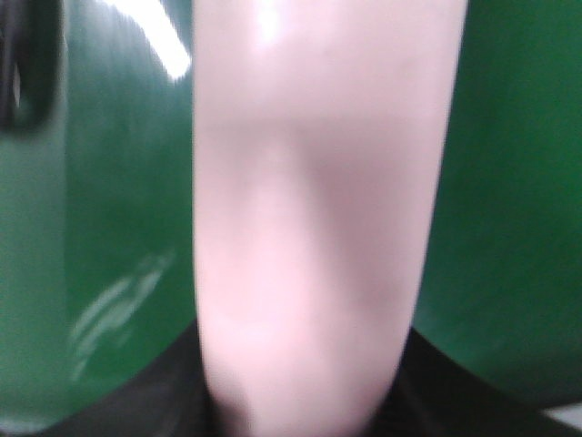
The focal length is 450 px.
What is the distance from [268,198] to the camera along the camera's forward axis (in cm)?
7.5

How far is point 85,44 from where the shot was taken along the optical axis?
0.182 m

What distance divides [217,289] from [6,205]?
168 mm

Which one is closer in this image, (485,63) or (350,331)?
(350,331)

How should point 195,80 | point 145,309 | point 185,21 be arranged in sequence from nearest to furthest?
point 195,80, point 185,21, point 145,309

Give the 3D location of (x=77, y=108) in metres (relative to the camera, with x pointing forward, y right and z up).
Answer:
(0.190, -0.090, 0.040)

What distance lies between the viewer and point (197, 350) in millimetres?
87

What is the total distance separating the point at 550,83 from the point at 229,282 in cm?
17.0

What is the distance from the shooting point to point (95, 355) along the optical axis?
9.00 inches

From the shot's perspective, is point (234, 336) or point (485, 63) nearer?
point (234, 336)

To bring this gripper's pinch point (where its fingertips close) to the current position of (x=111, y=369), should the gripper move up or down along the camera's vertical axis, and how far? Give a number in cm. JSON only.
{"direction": "down", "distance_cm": 5.5}

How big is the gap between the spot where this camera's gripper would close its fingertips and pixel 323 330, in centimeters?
4.2

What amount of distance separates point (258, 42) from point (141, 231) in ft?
0.514

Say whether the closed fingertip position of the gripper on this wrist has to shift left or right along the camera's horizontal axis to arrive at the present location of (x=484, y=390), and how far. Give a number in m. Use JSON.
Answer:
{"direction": "right", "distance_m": 0.031}

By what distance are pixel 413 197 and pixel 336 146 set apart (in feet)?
0.056

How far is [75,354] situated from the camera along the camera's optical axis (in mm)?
228

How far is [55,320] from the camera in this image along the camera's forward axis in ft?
0.729

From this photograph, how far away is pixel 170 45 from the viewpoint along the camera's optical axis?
7.14 inches

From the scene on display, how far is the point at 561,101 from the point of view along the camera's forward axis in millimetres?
188

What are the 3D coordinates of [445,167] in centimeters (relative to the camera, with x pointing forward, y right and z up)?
(19.8, 6.7, 1.6)

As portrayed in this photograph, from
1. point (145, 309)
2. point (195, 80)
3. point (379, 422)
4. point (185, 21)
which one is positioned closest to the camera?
point (379, 422)

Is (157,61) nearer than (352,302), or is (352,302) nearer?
(352,302)

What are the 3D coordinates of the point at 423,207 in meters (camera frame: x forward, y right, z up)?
(0.081, 0.024, -0.001)

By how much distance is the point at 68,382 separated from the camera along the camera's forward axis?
9.18 inches

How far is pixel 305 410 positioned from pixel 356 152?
4.2cm

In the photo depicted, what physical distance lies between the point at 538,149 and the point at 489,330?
0.298 ft

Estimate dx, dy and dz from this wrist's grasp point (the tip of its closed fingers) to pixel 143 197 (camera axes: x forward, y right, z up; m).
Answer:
(0.082, -0.066, 0.033)
